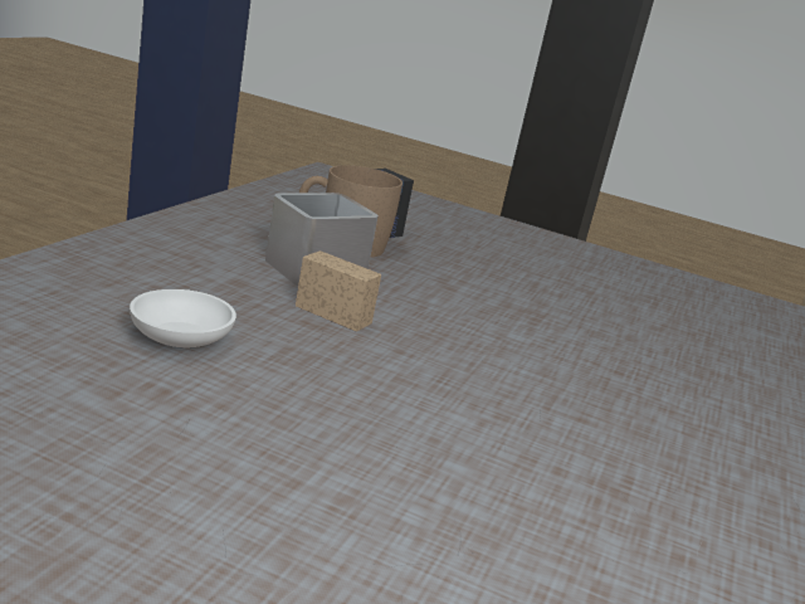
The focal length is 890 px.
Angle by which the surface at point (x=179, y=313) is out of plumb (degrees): 54 deg
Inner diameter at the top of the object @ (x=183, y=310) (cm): 8cm
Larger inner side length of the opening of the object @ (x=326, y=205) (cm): 8cm
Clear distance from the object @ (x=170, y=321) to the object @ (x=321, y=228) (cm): 14cm
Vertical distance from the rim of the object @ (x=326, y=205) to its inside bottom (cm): 7cm
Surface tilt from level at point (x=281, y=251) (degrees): 90 deg
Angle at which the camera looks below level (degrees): 22 deg
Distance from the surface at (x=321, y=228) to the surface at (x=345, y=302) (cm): 10cm
